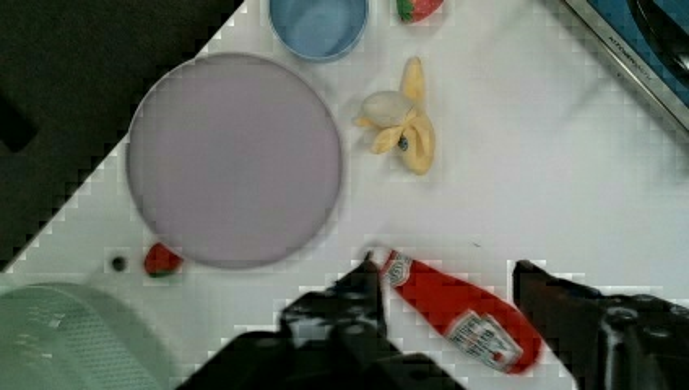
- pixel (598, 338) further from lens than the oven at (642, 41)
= No
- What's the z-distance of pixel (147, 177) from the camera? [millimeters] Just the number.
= 575
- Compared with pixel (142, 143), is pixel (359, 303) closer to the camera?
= Yes
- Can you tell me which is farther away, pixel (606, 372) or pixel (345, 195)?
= pixel (345, 195)
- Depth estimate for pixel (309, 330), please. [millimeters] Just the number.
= 111
